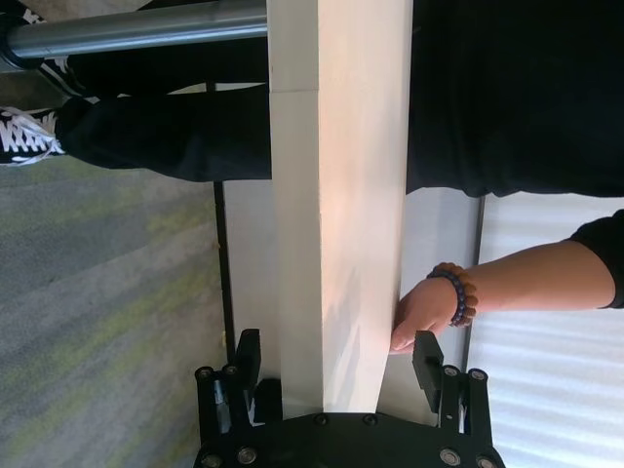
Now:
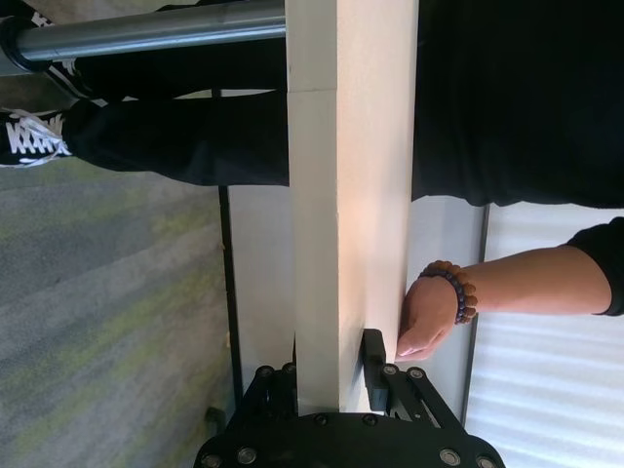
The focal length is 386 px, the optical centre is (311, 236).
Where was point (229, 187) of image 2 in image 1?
[224, 184]
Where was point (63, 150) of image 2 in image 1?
[56, 148]
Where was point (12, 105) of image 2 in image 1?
[4, 103]
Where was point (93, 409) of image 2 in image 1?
[87, 409]
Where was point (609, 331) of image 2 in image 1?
[603, 328]
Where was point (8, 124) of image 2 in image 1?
[0, 122]
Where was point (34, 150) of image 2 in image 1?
[27, 148]
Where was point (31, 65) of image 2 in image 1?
[23, 63]
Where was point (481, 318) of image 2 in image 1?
[476, 316]
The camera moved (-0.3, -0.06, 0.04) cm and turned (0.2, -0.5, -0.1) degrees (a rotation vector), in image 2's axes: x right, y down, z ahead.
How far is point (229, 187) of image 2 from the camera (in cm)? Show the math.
Match in image 1: (224, 184)
Lens distortion: small
Corrected for the turn = (224, 184) rotated by (-0.2, 0.5, 0.1) degrees = (228, 185)
Parallax in y = 185 - 187 = -2 px, too small to triangulate
Depth ≈ 153.7 cm
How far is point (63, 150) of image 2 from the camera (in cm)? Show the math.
Match in image 1: (56, 148)
Lens distortion: small
Corrected for the turn = (56, 148) rotated by (-0.2, 0.5, 0.1) degrees = (61, 149)
Parallax in x = 61 - 63 = -2 px, too small to triangulate
Depth ≈ 77.4 cm
